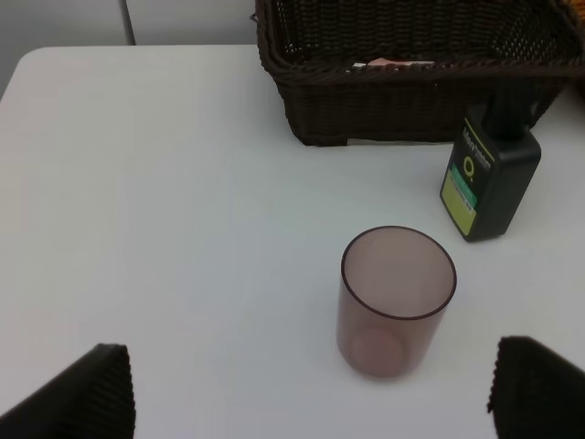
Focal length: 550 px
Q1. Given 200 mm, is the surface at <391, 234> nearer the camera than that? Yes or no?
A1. no

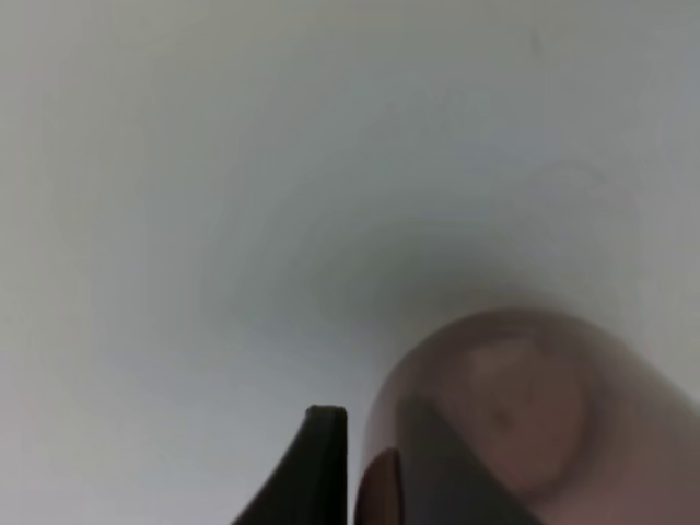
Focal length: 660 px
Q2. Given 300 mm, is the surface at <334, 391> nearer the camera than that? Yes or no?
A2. yes

